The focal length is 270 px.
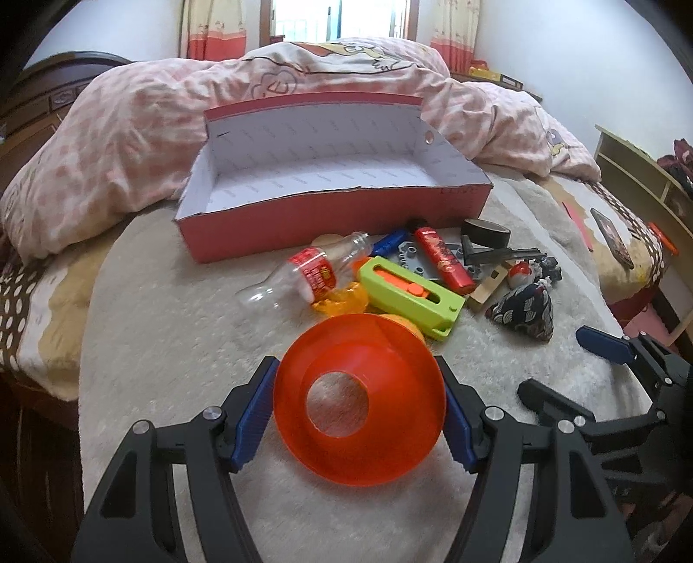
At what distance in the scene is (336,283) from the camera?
170 millimetres

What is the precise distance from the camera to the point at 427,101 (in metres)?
0.316

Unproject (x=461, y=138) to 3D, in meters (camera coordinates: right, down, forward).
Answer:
(0.166, -0.233, 0.334)

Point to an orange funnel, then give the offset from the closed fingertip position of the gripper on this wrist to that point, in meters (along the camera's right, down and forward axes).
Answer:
(360, 403), offset (0.004, 0.024, -0.002)

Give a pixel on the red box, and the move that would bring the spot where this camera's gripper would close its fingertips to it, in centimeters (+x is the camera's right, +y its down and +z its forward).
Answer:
[329,208], offset (-1.7, -9.7, 6.2)

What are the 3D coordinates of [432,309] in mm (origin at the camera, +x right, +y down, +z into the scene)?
(47, 11, 150)

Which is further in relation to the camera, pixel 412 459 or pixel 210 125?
pixel 210 125

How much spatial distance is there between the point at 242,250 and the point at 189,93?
0.259 m

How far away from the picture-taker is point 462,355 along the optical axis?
14.9cm

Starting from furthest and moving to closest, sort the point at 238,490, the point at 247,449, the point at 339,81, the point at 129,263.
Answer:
the point at 339,81 → the point at 129,263 → the point at 238,490 → the point at 247,449

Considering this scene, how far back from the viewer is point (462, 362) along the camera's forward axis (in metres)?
0.146

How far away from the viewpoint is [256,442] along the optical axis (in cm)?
7.8

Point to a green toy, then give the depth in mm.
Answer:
(412, 299), 156 mm

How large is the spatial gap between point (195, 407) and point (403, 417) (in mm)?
114

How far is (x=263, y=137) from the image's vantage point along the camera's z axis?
273 mm

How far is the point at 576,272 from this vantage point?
0.221 metres

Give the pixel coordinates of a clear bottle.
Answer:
(303, 277)

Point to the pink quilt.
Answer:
[130, 130]

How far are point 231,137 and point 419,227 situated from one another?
24.5 centimetres

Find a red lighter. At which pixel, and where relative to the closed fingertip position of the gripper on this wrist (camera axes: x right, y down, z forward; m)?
(444, 257), offset (0.068, -0.059, 0.056)

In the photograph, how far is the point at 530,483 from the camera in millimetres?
90

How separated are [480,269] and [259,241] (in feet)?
0.587

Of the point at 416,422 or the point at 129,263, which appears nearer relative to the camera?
the point at 416,422
